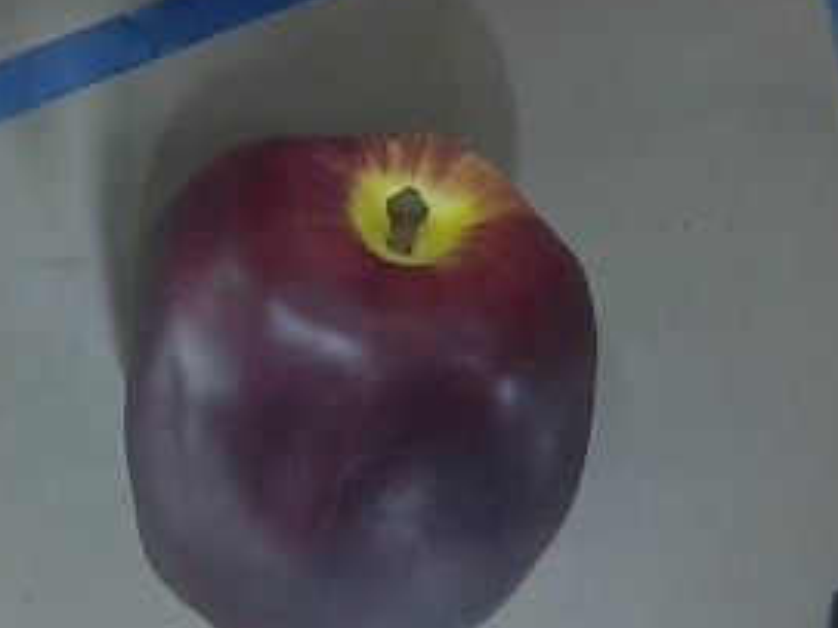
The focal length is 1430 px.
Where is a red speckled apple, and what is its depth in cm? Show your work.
Pixel: (363, 341)
Edge pixels: (128, 409), (592, 409)
Apparent size = 592 - 128 = 464 px
Real size ~ 7.1 cm
Distance from the camera = focal length * real size / apparent size = 1430 * 7.1 / 464 = 21.9 cm
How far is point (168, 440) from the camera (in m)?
0.215
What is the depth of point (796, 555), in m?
0.295
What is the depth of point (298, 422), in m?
0.208
